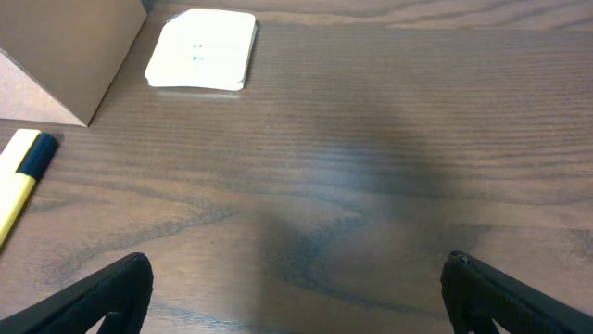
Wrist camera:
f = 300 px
closest to lens, pixel (116,256) or pixel (465,291):
Pixel (465,291).
the yellow highlighter at pixel (20,181) range from camera:
19.8 cm.
additional distance pixel (102,42) beyond pixel (538,274):
6.0 cm.
pixel (82,15) depth estimate:
20.8 cm.
